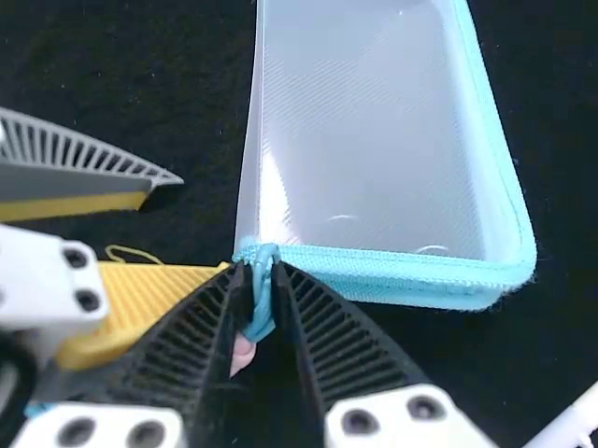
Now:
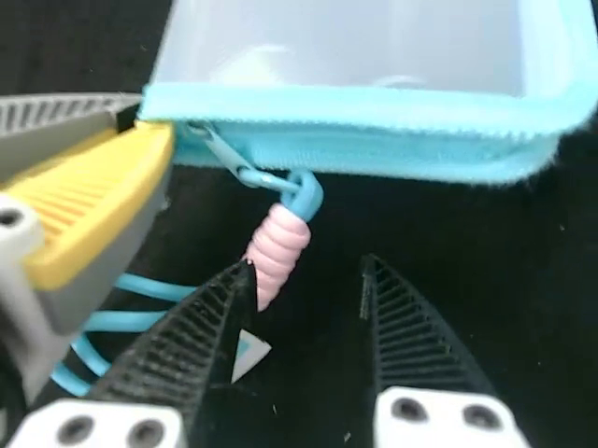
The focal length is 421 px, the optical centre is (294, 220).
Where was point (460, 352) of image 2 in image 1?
on the gripper
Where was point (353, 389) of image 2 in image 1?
[252, 411]
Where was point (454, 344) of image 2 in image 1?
on the gripper
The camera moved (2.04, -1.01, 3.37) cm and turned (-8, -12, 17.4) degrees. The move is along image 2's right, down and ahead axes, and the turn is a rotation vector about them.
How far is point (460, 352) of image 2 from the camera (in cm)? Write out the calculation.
In image 1: it moves with the camera, so can't triangulate
Depth by eye ≈ 9.1 cm
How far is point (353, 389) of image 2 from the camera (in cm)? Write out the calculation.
In image 1: (252, 411)
Lens distortion: small
Corrected for the turn = (252, 411) rotated by (8, 12, -17.4) degrees = (388, 337)
Shift in y = 337 - 389 = -52 px
Pixels from centre = 337 - 220 = 117 px
Depth = (focal length × move down - pixels from centre × move ahead) / shift = (421 × (-1.01) - 117 × 3.37) / (-52) = (-425.21 - 394.29) / (-52) = -819.5 / (-52) = 15.8 cm
